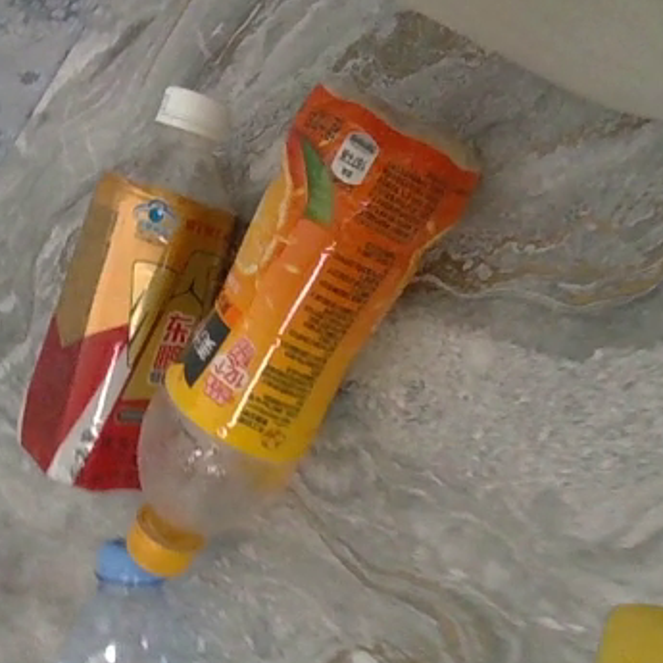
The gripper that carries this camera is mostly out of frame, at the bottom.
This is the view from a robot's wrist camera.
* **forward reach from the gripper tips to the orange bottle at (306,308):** 0.164 meters
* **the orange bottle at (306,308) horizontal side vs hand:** right
